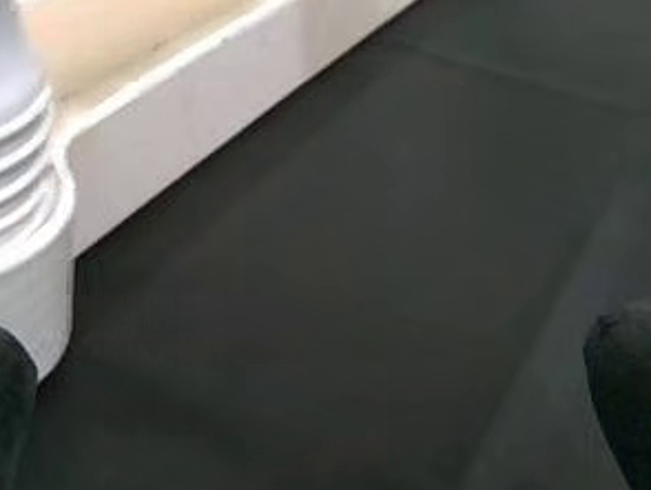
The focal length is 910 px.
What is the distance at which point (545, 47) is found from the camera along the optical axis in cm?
37.1

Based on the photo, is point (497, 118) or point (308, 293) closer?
point (308, 293)

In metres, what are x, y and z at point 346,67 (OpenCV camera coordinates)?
(0.007, -0.063, 0.324)

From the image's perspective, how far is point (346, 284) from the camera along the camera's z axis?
224mm

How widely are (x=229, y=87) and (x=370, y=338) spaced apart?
3.06 inches

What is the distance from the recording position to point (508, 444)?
0.19m

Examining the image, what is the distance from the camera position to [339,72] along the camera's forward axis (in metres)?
0.32

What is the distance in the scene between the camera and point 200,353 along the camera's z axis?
0.20 metres

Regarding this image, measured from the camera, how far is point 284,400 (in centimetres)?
18.9

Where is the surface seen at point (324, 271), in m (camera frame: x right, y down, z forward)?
(-0.001, 0.007, 0.227)

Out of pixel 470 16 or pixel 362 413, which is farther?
pixel 470 16

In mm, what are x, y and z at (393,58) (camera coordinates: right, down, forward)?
(25, -69, 338)

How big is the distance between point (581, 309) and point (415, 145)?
81 mm

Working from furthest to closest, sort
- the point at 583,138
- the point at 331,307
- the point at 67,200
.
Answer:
the point at 583,138 > the point at 331,307 > the point at 67,200

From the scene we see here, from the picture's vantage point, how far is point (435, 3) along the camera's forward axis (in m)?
0.39

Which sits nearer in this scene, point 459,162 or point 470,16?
point 459,162

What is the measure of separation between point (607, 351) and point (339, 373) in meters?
0.10

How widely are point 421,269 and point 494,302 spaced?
20mm

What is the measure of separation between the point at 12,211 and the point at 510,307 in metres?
0.13

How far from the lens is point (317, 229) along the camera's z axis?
24.2cm

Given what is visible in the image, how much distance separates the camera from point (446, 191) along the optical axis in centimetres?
26.7

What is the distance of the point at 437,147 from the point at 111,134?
12.8 cm

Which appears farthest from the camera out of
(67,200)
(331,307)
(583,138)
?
(583,138)
